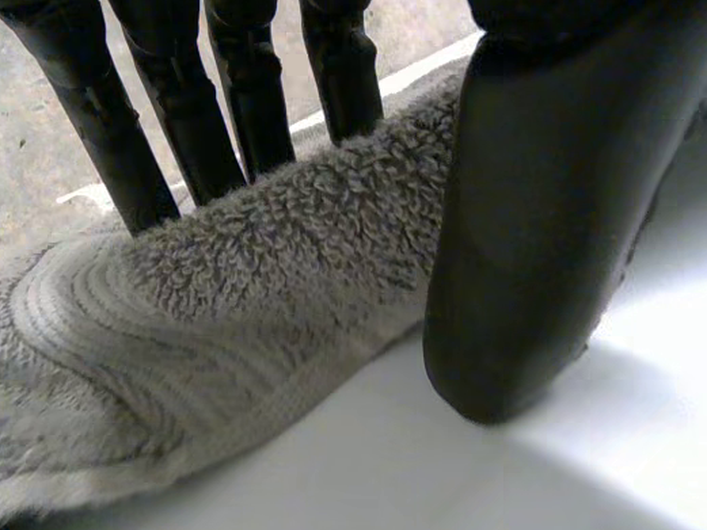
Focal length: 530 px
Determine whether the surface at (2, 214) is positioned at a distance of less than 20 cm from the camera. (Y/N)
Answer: N
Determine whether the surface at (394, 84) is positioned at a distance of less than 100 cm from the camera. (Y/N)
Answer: Y
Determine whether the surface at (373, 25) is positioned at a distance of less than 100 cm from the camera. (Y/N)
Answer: Y
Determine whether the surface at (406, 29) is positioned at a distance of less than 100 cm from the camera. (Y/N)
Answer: Y
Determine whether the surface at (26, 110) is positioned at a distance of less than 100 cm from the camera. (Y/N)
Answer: Y
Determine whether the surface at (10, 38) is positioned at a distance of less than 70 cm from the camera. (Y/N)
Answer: Y
